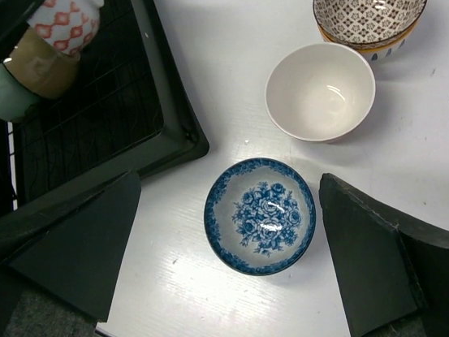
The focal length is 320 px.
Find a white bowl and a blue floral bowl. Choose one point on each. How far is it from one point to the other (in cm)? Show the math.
White bowl: at (319, 93), depth ≈ 39.0 cm
Blue floral bowl: at (260, 207), depth ≈ 37.1 cm
Difference in the image plane ≈ 15.4 cm
Depth difference = 39.0 - 37.1 = 1.9 cm
Distance = √(difference in the image plane² + depth difference²) = √(15.4² + 1.9²) = 15.5 cm
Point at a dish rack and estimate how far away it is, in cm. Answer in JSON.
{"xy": [127, 118], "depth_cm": 46.2}
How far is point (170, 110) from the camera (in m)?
0.359
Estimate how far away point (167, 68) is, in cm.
42.3
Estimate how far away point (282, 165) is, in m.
0.331
